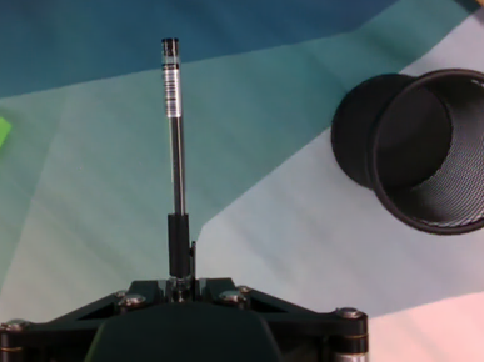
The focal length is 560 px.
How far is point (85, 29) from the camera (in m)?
0.388
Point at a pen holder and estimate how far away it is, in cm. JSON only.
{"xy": [435, 141], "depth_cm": 39.6}
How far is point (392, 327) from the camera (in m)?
0.418
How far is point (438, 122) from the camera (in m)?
0.394
